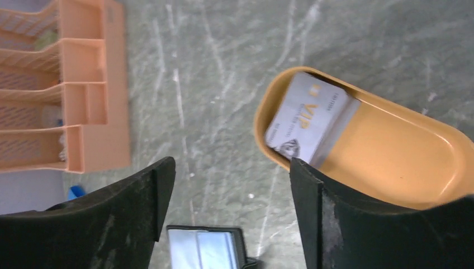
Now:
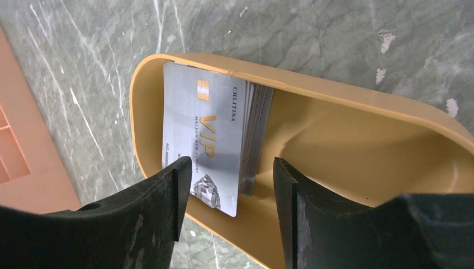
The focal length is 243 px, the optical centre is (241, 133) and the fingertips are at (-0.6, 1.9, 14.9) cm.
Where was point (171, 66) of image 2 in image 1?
[299, 75]
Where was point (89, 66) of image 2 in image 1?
[206, 58]
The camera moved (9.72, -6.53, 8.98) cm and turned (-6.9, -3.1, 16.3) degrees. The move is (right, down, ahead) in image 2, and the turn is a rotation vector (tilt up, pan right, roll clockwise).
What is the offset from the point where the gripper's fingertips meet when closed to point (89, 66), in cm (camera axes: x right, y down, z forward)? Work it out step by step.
In image 1: (206, 58)
Lens distortion: small
With the camera's turn undone = (206, 58) rotated by (6.9, 3.1, -16.3) degrees = (193, 37)
Parallax in x = 193 - 89 = 104 px
Pixels from centre = 193 - 241 = -48 px
Depth = (focal length · move right - pixels from centre · move ahead) / parallax = (243 · 9.72 - (-48) · 8.98) / 104 = (2361.96 - (-431.04)) / 104 = 2793 / 104 = 26.9 cm
Right of the camera = (x - centre x) · depth / focal length = (89 - 241) · 26.9 / 243 = -16.8 cm
Down from the camera = (y - centre y) · depth / focal length = (66 - 133) · 26.9 / 243 = -7.4 cm
From the fingertips = (right, down, depth) - fingertips = (-16.8, -7.4, 26.9) - (-0.6, 1.9, 14.9) = (-16.2, -9.3, 12.0) cm
Between the fingers? no
